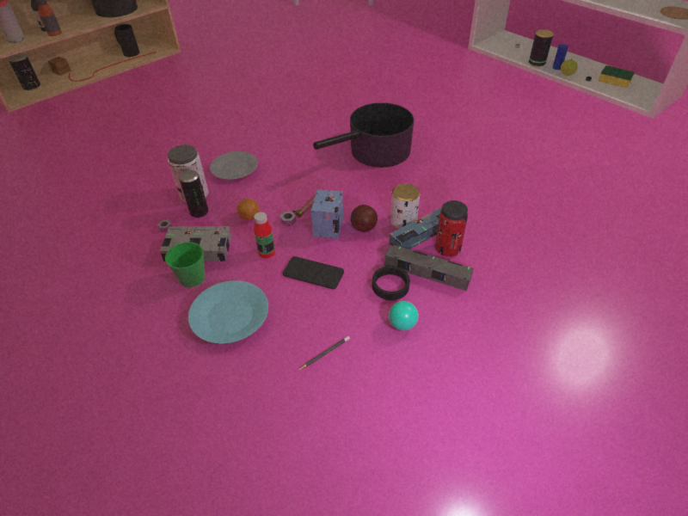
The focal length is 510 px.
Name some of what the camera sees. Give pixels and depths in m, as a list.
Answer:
- bottle [263,236]: 1.281 m
- box [202,236]: 1.345 m
- plate [228,311]: 1.211 m

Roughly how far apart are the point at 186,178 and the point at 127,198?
0.913ft

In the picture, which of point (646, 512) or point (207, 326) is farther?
point (207, 326)

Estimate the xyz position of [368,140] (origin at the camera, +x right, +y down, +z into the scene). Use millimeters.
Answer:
(74, -356, 1545)

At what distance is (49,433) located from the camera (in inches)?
39.84

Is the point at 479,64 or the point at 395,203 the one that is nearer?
the point at 395,203

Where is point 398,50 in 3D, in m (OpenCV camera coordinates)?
(0.235, -0.894, 2.195)

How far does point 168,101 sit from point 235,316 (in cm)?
110.6

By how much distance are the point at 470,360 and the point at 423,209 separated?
509 millimetres

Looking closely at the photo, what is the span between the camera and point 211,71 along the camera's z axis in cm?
209.1

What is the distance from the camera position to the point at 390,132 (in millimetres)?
1725

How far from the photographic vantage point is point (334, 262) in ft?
4.335

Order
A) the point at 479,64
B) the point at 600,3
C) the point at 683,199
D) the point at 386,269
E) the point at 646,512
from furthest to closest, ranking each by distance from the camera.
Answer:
1. the point at 479,64
2. the point at 600,3
3. the point at 683,199
4. the point at 386,269
5. the point at 646,512

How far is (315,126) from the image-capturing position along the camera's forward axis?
1.781 metres

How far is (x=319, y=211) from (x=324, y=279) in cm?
18.4

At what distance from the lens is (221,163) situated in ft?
5.332

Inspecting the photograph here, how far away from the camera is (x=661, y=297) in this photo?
47.99 inches

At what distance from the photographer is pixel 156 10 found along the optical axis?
81.33 inches
